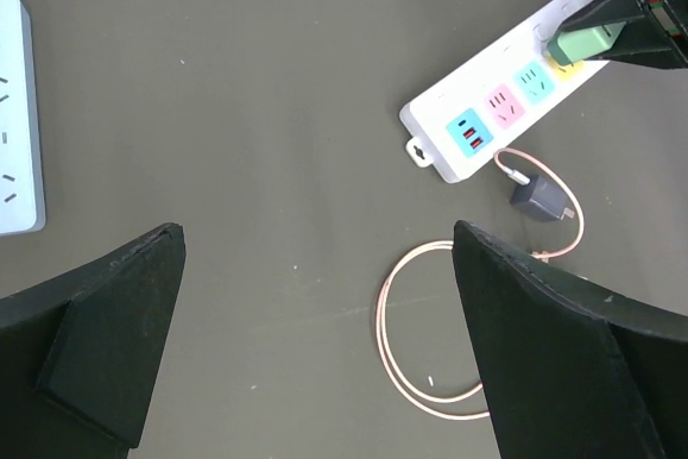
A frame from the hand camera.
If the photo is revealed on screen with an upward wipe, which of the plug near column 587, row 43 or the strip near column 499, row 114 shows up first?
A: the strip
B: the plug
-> A
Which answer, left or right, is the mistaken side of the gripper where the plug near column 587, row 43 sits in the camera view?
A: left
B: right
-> A
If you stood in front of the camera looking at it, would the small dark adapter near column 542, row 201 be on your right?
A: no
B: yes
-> A
